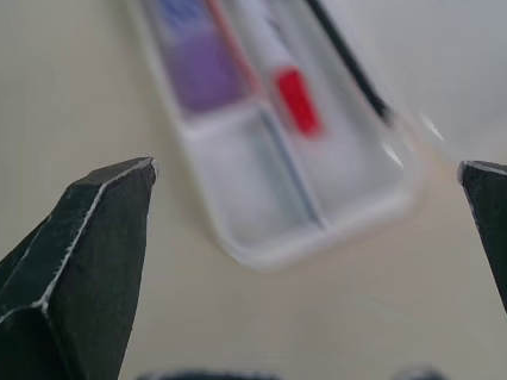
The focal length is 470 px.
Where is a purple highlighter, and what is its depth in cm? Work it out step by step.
Location: (201, 66)
Opposite edges: (156, 32), (209, 12)
Size in the image = √((209 − 156)² + (32 − 12)²) = 57 px
Actual size ≈ 2.7 cm
Distance = focal length × actual size / size in the image = 470 × 2.7 / 57 = 22.3 cm
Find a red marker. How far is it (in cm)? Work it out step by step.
Location: (275, 60)
Opposite edges: (250, 39), (279, 25)
Size in the image = √((279 − 250)² + (39 − 25)²) = 32 px
Actual size ≈ 1.6 cm
Distance = focal length × actual size / size in the image = 470 × 1.6 / 32 = 23.5 cm
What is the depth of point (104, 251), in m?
0.071
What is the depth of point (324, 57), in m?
0.225
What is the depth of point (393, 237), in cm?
18.8
